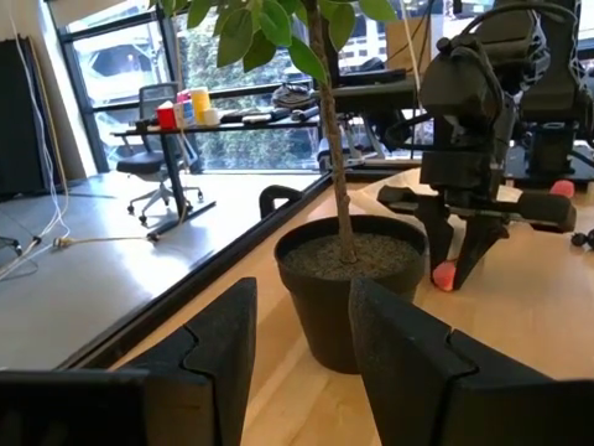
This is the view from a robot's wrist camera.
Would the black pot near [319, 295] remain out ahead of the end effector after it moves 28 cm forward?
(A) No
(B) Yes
(A)
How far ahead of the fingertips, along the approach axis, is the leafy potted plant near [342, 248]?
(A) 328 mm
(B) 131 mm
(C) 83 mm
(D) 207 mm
(D)
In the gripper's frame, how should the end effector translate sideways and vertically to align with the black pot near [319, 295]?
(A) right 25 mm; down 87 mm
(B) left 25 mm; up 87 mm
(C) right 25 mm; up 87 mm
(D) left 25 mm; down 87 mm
(A)
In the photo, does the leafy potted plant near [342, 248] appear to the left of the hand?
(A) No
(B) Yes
(A)
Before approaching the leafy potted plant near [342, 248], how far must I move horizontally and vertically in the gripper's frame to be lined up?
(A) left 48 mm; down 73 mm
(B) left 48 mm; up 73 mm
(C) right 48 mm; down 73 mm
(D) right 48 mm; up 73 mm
(C)
